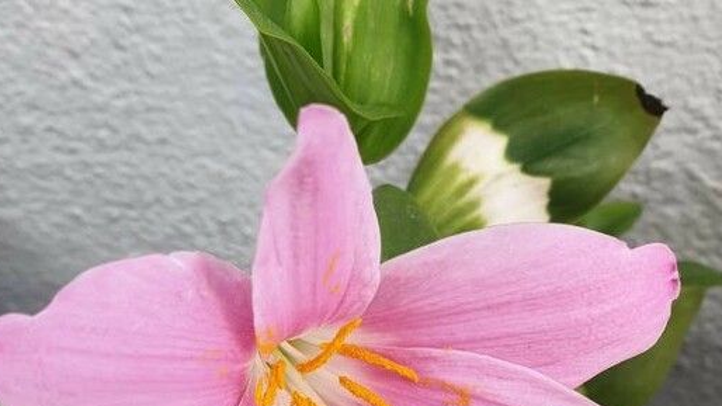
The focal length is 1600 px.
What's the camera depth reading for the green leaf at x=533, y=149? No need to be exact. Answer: 244 millimetres
